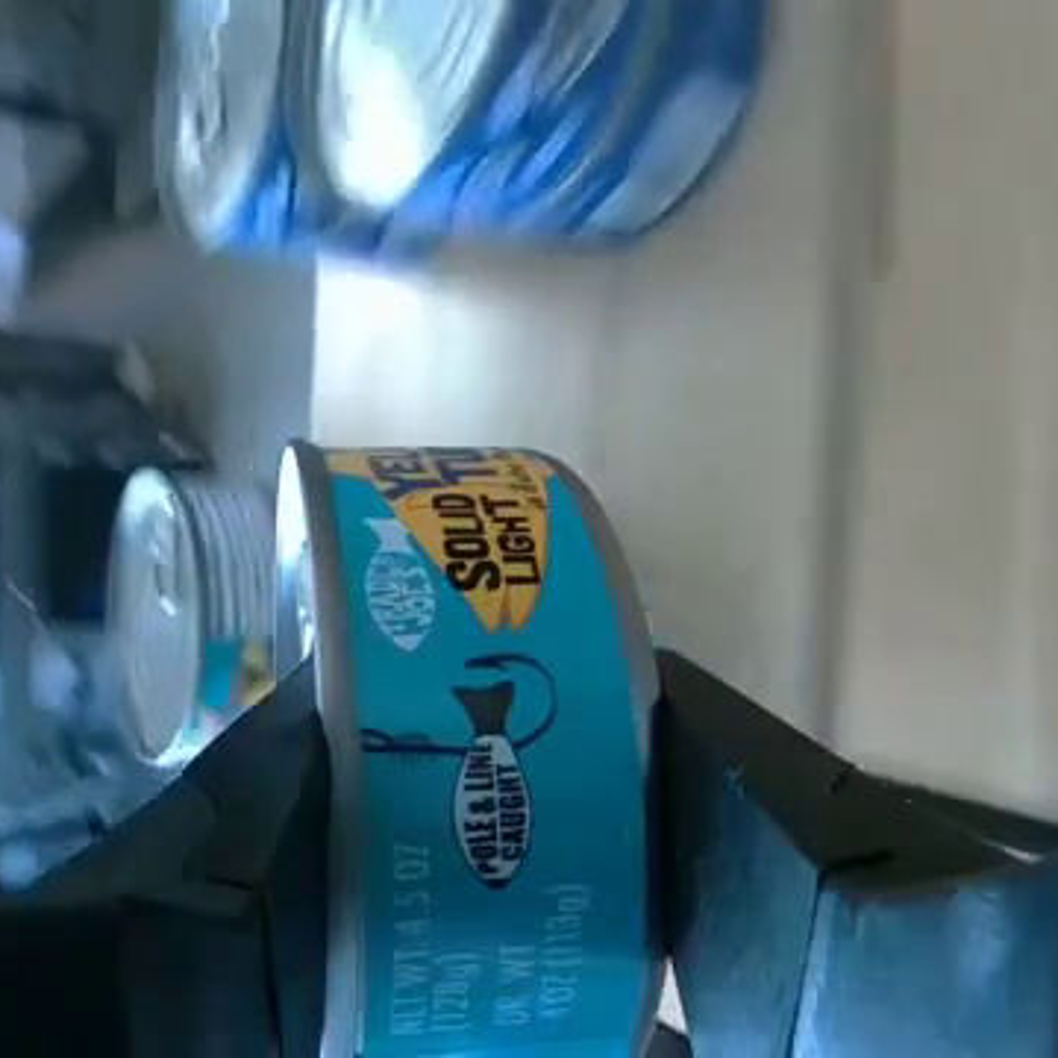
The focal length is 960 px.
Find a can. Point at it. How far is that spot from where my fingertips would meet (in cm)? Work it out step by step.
Where the fingertips would meet: pixel (488, 703), depth ≈ 11.0 cm
Can: pixel (462, 621), depth ≈ 9.1 cm
Forward = object depth - fingertip depth = 9.1 - 11.0 = -1.9 cm
Right of the fingertips ≈ -0.4 cm
Down from the fingertips ≈ -1.1 cm
Straight-line distance = √(forward² + right² + down²) = √((-1.9)² + (-0.4)² + (-1.1)²) = 2.2 cm
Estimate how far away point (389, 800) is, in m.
0.084
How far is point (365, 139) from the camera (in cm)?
19.9
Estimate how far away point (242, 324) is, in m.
2.792
